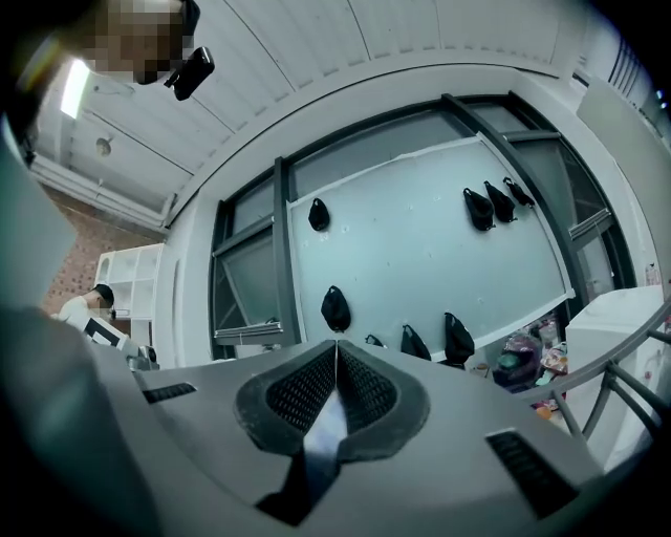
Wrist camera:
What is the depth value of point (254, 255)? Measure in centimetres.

Point (254, 255) lies at roughly 133.5 centimetres from the camera.

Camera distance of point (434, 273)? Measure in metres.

From the viewpoint of this photo, point (434, 273) is 0.741 metres away.

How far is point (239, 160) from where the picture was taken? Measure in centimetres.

In camera coordinates, point (239, 160) has a depth of 129.0 centimetres.

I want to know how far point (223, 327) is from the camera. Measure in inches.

From the lens, point (223, 327) is about 48.7 inches away.

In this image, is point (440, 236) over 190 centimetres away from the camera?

no

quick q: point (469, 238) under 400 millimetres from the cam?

no

